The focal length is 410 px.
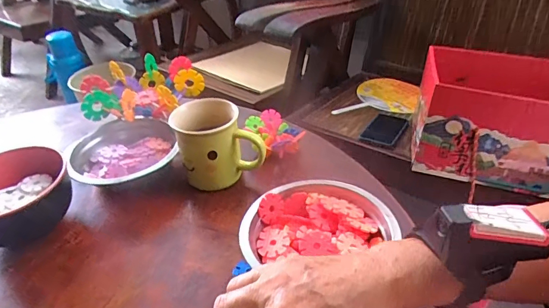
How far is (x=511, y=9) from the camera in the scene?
3.769 ft

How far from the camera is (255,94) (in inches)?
44.50

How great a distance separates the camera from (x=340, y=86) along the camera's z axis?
1211 mm

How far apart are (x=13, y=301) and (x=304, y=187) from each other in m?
0.30

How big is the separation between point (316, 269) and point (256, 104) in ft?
2.82

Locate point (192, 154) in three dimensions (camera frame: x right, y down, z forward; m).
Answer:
(-0.094, 0.001, 0.470)

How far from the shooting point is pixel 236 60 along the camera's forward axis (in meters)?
1.25

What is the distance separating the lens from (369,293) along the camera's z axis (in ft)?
0.86

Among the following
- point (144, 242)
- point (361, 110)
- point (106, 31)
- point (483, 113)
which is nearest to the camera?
point (144, 242)

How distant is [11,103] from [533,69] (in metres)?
1.80

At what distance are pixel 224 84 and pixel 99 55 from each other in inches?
48.26

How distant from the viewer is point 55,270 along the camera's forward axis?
16.67 inches

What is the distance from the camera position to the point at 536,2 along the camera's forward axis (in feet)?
3.63

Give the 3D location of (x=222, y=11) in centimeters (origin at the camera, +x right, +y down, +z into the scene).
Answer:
(-17.1, -47.0, 135.1)

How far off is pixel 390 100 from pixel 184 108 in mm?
724

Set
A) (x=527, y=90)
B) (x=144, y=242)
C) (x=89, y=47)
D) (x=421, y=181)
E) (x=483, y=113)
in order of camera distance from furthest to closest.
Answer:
(x=89, y=47) > (x=527, y=90) > (x=421, y=181) > (x=483, y=113) > (x=144, y=242)

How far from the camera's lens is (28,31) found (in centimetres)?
157.4

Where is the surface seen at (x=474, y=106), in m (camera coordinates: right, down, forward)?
(0.338, -0.081, 0.694)

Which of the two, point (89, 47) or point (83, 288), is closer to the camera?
point (83, 288)

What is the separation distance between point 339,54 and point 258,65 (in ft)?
0.88

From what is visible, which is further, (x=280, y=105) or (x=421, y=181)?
(x=280, y=105)

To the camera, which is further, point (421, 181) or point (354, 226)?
point (421, 181)

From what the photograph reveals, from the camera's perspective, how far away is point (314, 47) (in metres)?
1.06
